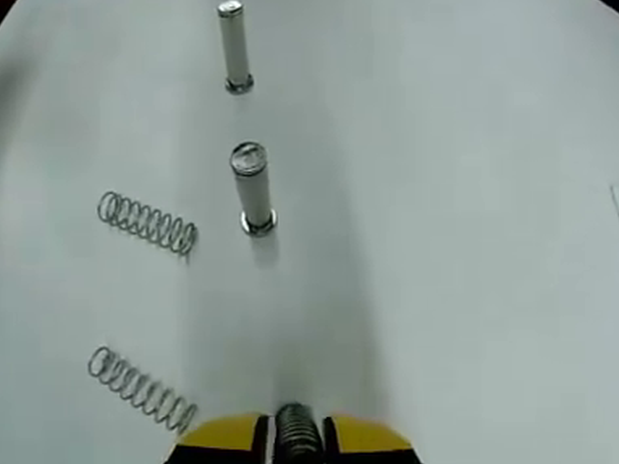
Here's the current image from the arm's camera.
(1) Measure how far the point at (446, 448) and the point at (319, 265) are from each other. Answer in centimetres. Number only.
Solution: 11
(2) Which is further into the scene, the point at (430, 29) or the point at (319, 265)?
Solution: point at (430, 29)
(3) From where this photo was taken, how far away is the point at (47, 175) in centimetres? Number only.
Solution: 16
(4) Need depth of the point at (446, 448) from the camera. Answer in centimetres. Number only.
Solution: 13
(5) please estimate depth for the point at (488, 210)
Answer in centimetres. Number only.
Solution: 17
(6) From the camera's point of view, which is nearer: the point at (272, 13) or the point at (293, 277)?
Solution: point at (293, 277)
